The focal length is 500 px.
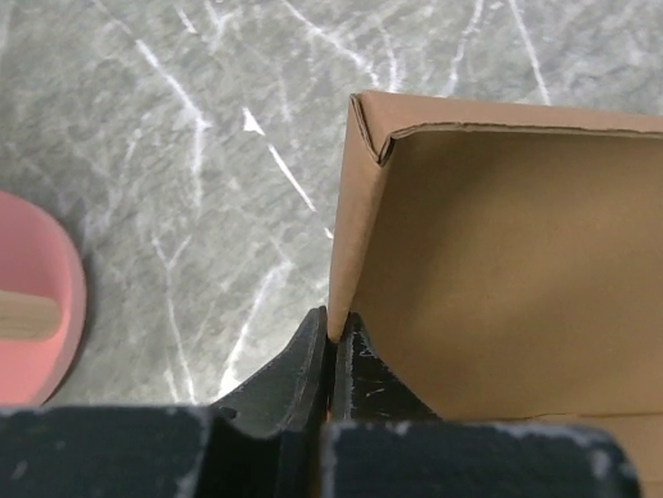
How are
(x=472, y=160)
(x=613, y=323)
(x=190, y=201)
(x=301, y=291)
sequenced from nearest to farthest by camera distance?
(x=472, y=160) → (x=613, y=323) → (x=301, y=291) → (x=190, y=201)

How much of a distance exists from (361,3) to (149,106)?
183 mm

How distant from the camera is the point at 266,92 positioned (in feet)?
1.26

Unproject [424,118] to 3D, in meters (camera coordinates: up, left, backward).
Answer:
(0.026, -0.019, -0.100)

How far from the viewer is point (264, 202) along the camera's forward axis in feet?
1.20

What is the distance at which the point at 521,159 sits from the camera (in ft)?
0.42

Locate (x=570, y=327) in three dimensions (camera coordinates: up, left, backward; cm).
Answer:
(-2.7, -8.4, -17.0)

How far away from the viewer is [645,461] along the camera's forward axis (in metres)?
0.20

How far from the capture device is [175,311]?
35.9 cm

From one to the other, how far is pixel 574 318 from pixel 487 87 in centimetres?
23.8

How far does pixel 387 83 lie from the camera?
37.1cm

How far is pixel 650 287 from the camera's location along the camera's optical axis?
16.3 cm

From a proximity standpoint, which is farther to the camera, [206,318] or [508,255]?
[206,318]

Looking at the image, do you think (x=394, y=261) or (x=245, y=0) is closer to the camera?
(x=394, y=261)

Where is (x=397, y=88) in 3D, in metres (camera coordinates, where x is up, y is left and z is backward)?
(0.117, -0.049, -0.369)

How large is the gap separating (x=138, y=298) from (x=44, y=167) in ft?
0.45

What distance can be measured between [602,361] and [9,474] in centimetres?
19.5

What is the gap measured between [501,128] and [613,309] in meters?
0.10

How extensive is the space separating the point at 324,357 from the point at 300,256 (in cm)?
24.8

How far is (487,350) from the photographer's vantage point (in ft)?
0.57

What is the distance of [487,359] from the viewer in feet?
0.57

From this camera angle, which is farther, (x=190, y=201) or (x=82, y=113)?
(x=82, y=113)

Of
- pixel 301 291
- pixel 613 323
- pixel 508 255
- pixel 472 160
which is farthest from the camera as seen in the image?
pixel 301 291
